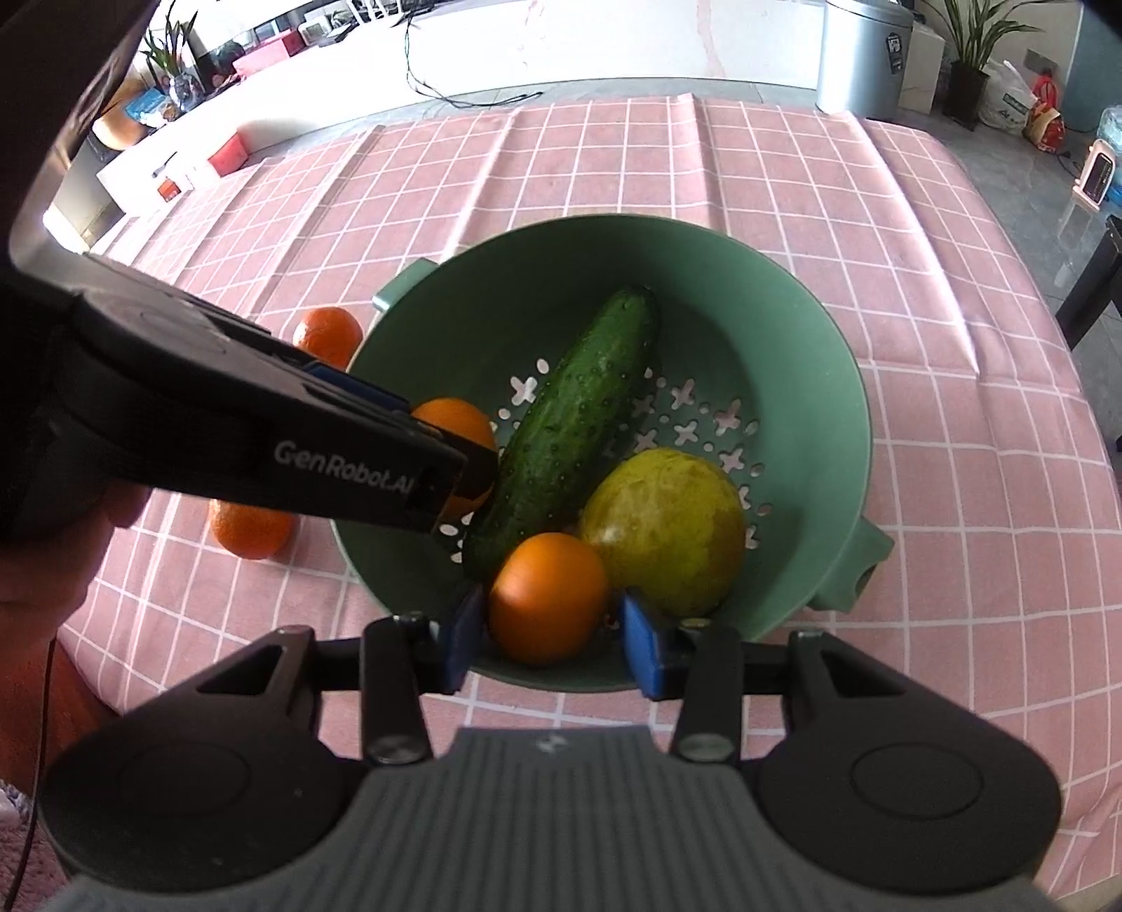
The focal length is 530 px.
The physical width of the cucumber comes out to 36 millimetres.
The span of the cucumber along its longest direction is 146 millimetres.
